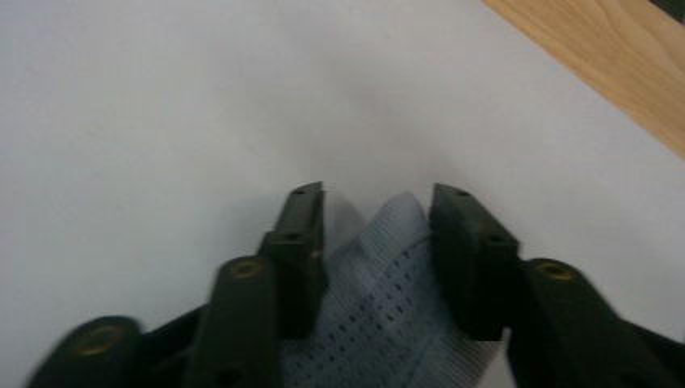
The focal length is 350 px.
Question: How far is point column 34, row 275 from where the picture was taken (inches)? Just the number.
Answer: 4

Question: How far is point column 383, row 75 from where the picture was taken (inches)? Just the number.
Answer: 5

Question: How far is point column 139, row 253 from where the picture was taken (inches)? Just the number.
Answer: 4

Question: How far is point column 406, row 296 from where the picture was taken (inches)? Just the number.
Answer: 3

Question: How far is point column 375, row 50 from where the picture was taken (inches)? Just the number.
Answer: 5

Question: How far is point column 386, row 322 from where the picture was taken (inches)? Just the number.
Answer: 3

